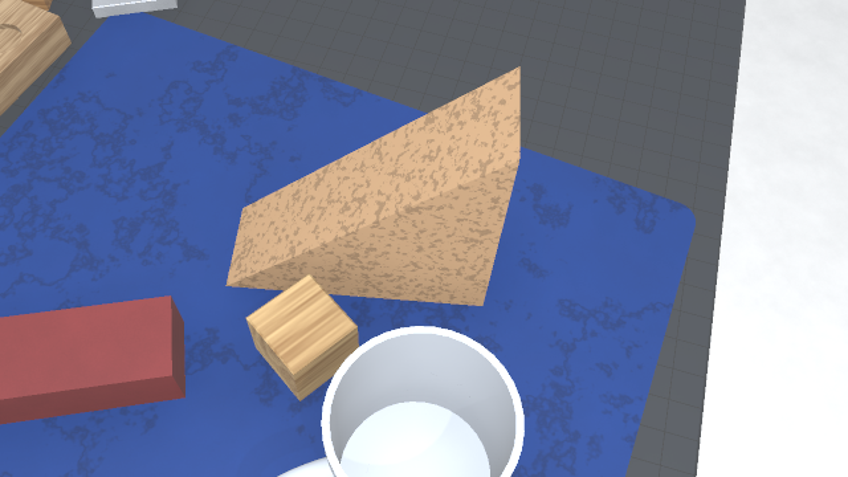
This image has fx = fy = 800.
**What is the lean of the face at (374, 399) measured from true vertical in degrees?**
about 0 degrees

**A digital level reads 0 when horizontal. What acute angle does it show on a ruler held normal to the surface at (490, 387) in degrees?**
about 0 degrees

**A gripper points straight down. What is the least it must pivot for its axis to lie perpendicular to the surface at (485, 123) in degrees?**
about 43 degrees

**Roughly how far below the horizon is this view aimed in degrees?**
about 59 degrees

